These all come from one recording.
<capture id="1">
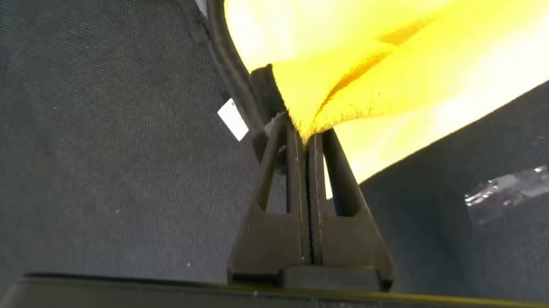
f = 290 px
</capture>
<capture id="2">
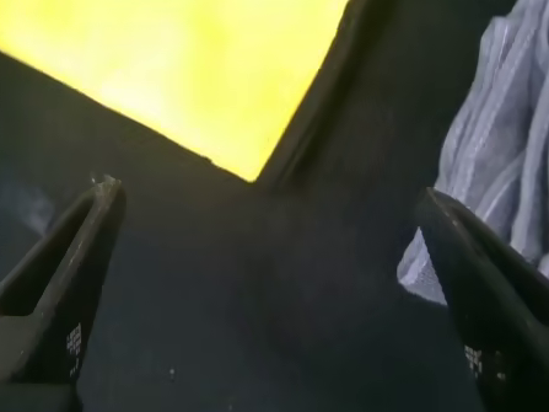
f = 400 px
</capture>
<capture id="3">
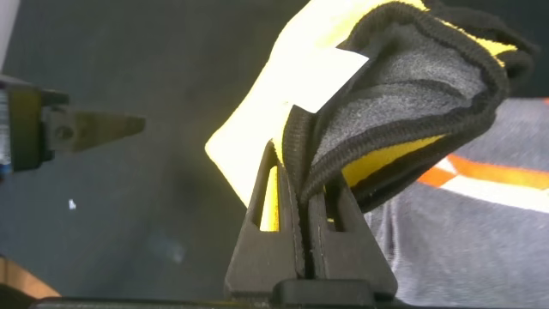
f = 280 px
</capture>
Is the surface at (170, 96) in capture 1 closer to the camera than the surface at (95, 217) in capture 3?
yes
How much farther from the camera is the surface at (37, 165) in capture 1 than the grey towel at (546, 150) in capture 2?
43 millimetres
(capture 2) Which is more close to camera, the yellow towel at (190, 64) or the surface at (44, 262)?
the surface at (44, 262)
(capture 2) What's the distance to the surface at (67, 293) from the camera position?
roughly 80 millimetres
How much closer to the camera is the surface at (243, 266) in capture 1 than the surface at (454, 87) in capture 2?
139 millimetres
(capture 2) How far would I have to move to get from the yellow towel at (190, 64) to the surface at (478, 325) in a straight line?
roughly 191 millimetres
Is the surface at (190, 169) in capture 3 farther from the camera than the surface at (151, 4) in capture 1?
yes
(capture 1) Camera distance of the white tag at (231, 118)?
roughly 196 millimetres
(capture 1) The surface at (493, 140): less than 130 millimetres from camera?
no
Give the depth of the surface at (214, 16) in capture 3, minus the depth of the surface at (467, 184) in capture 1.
154 millimetres
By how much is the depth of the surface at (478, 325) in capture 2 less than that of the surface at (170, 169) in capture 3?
282 millimetres
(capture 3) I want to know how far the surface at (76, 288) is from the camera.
roughly 416 millimetres
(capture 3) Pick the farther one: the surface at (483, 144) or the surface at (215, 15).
the surface at (215, 15)
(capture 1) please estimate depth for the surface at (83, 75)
roughly 185 millimetres
